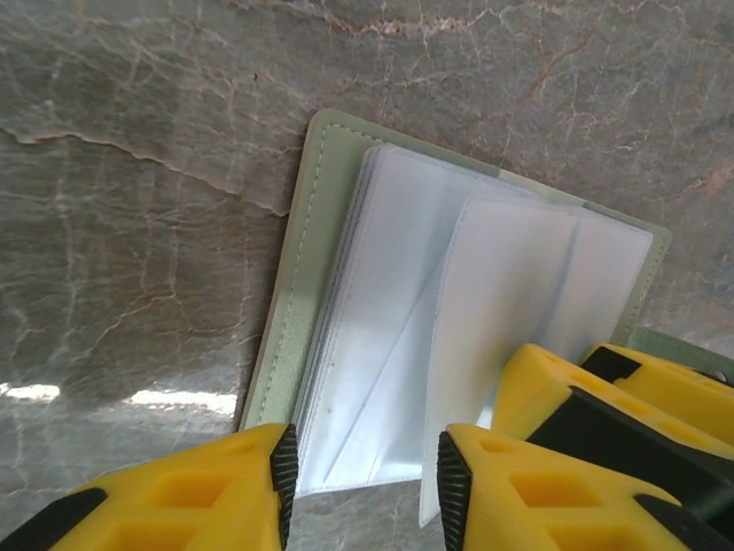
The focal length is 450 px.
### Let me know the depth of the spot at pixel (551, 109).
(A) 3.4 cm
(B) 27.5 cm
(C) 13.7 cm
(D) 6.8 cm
C

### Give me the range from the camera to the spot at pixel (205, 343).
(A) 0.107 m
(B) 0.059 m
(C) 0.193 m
A

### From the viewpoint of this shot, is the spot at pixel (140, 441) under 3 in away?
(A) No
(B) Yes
A

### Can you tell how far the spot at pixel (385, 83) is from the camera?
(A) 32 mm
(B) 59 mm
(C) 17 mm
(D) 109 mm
D

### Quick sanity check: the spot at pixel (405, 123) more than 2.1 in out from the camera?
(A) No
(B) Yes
B

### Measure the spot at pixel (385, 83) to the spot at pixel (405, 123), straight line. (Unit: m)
0.011 m

